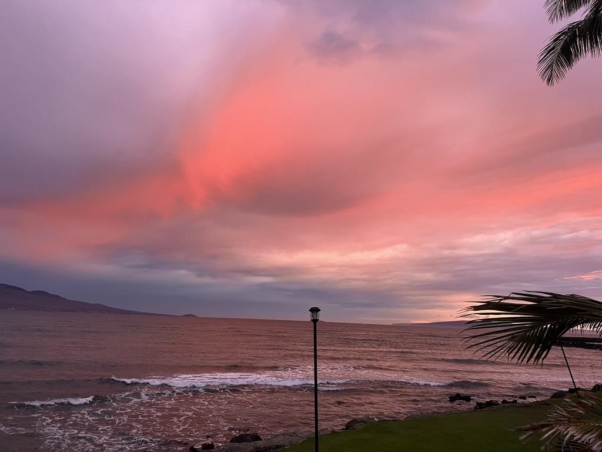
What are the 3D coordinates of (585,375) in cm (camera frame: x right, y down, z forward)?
(4393, 2303, 5647)

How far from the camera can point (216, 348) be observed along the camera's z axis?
70.9 meters

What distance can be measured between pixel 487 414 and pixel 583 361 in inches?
3095

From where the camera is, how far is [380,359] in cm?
6309

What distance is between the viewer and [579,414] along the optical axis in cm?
391

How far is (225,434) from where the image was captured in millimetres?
21703

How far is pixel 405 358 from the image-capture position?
67438mm

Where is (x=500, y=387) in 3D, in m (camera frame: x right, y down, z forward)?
(22.13, 17.94, 40.62)

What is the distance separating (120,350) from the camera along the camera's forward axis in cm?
6066

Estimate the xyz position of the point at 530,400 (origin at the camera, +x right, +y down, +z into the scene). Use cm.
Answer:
(2075, 1576, 3303)

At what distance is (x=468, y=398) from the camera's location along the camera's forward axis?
3269 centimetres

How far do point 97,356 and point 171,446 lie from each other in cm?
4008

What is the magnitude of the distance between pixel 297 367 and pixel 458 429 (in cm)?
3612

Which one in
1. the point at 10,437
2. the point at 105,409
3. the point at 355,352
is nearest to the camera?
the point at 10,437

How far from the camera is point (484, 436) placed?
634 inches

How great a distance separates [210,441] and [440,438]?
1248 cm

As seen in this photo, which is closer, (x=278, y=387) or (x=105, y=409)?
(x=105, y=409)

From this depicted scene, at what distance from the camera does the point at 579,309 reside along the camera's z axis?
4164mm

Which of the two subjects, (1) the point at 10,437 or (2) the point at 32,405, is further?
(2) the point at 32,405

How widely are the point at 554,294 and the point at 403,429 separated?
15149mm

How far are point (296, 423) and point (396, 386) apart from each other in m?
17.9

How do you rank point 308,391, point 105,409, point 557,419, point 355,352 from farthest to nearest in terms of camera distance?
point 355,352 > point 308,391 > point 105,409 > point 557,419

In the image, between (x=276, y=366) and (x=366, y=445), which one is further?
(x=276, y=366)
